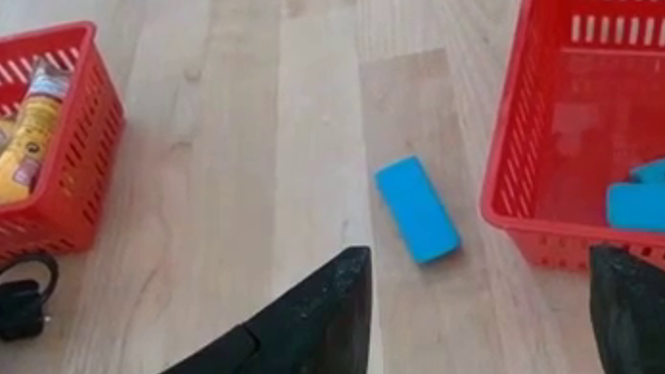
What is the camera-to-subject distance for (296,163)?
1.043ft

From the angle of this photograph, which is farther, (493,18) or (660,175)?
(493,18)

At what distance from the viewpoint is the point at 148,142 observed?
1.164 feet

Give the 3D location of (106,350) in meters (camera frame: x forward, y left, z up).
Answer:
(0.289, 0.097, -0.071)

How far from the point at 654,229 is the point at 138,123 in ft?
0.91

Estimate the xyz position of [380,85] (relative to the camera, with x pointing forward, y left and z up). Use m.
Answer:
(0.332, -0.027, 0.055)

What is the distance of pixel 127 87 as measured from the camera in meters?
0.39

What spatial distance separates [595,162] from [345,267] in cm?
20.9

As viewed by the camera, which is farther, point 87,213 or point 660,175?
point 87,213

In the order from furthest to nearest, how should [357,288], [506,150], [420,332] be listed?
[420,332], [506,150], [357,288]

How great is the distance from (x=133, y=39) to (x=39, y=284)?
6.96 inches

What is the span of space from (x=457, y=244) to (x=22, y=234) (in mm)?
193

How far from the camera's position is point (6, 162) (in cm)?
29.6

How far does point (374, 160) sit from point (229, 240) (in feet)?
0.26

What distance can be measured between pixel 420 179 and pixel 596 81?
104 mm

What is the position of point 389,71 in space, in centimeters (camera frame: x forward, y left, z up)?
(33.6, -3.2, 6.3)

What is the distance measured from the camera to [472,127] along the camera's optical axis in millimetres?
300

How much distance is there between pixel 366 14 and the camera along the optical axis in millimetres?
367

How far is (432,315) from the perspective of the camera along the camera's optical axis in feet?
0.83

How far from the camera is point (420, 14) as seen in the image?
1.165ft

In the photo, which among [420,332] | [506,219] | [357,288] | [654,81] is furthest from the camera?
[654,81]

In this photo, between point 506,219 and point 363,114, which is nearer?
point 506,219

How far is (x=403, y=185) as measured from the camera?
279mm
